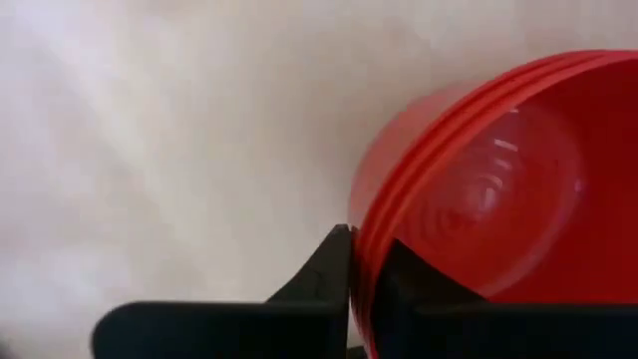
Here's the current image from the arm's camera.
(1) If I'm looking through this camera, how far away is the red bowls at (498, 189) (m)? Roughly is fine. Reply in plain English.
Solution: In this image, the depth of the red bowls at (498, 189) is roughly 0.14 m.
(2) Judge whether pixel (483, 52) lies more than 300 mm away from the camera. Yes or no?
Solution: no
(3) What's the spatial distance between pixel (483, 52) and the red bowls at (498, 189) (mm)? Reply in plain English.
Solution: Measured point to point, pixel (483, 52) and the red bowls at (498, 189) are 57 mm apart.
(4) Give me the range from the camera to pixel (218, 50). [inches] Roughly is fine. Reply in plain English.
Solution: Seen from the camera, pixel (218, 50) lies at a depth of 5 in.
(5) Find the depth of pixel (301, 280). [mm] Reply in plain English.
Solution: In camera coordinates, pixel (301, 280) has a depth of 67 mm.
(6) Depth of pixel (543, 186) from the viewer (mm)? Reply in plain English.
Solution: Pixel (543, 186) sits 137 mm from the camera.
